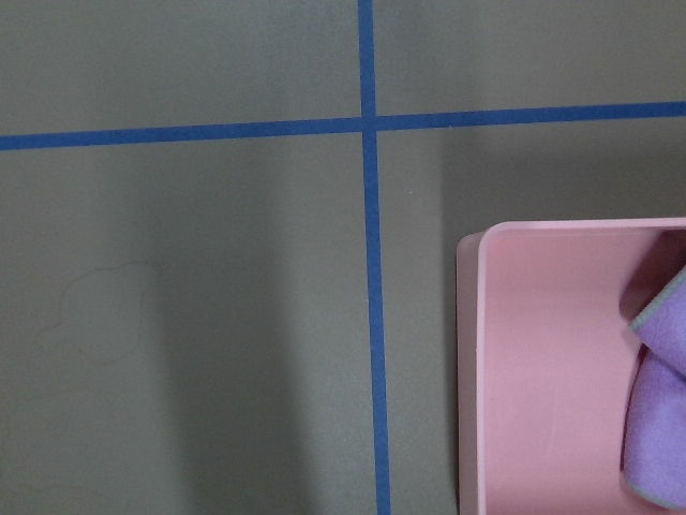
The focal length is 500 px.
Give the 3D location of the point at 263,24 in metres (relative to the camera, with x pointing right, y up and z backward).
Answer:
(-0.056, 0.159, -0.341)

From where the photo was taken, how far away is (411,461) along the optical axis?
0.360 m

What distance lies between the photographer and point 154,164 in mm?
350

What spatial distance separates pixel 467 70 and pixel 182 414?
317 millimetres

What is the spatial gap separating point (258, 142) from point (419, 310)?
0.538 feet

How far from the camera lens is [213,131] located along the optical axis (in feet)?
1.139

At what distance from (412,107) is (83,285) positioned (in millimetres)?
266

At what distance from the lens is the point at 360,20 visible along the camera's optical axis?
0.339 metres

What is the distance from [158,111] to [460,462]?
323 millimetres

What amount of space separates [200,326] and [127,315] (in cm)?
5.4

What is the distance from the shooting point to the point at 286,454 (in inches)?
14.26

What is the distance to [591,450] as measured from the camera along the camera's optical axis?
35.2 cm

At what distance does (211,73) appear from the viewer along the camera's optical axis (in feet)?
1.130

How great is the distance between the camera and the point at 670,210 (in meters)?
0.343

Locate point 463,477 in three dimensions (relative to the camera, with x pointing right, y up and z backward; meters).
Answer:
(0.079, -0.147, -0.327)

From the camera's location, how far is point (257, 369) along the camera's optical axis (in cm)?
35.9

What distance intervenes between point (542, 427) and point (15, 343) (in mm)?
386

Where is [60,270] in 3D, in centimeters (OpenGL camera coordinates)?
(-20.4, -1.1, -35.7)
